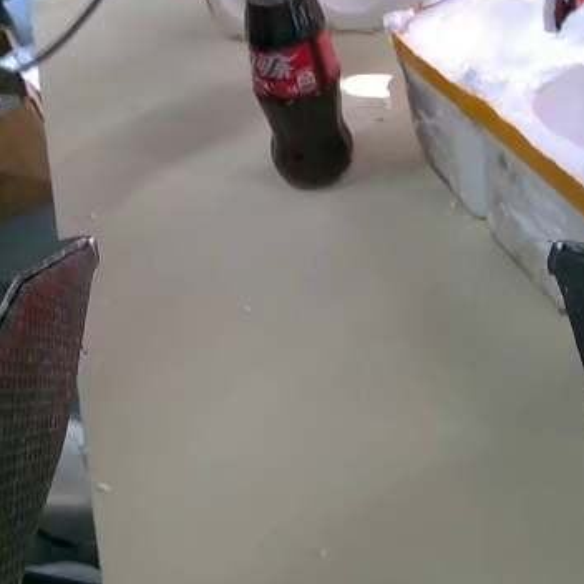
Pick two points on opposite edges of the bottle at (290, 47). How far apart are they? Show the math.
Actual size ≈ 4.9 cm
Opposite edges: (251, 55), (330, 41)
Apparent size = √((330 - 251)² + (55 - 41)²) = 80 px
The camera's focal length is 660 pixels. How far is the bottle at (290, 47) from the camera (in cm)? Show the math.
Depth = focal length · actual size / apparent size = 660 · 4.9 / 80 = 40.4 cm
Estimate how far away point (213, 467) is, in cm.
32.8
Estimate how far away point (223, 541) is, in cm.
30.1
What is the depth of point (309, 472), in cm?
31.5
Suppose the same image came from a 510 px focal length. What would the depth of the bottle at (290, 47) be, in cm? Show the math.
Depth = focal length · actual size / apparent size = 510 · 4.9 / 80 = 31.2 cm
